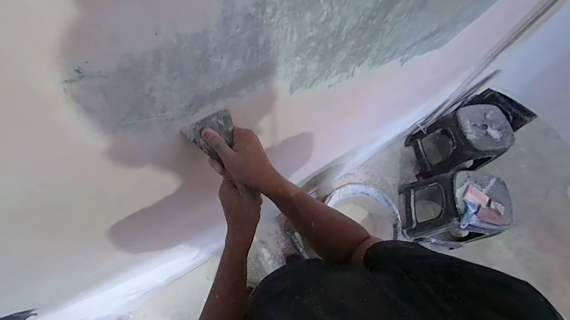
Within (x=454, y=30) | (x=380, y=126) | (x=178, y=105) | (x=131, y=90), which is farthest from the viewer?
(x=380, y=126)

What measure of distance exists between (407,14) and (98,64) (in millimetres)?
454

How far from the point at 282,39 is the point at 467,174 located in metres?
1.374

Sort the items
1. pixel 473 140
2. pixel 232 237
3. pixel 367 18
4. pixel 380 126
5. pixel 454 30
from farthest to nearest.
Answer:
pixel 380 126 > pixel 473 140 > pixel 454 30 > pixel 232 237 > pixel 367 18

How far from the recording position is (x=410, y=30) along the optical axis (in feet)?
1.577

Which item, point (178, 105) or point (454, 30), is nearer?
point (178, 105)

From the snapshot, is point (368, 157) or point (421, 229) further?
point (368, 157)

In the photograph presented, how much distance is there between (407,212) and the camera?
5.202 ft

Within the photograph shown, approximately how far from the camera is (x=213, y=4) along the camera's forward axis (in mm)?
226

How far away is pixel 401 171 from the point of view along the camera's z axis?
1.763 meters

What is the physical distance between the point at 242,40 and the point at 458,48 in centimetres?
127.5

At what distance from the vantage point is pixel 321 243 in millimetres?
479

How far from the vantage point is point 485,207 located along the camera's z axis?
1211 mm

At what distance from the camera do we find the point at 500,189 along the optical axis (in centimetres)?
124.0

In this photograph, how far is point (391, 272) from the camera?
0.691 meters

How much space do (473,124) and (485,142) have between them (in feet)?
0.381

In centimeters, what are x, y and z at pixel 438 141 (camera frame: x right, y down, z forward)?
(101.1, -12.1, 165.3)

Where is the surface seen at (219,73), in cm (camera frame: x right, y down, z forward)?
(-7.8, -10.4, 30.0)

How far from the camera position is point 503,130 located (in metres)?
1.376

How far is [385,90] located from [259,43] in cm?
134.5

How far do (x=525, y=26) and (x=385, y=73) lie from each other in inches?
22.28

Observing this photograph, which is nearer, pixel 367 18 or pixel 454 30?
pixel 367 18

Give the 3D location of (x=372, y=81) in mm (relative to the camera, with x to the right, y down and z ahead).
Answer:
(504, -455, 1444)
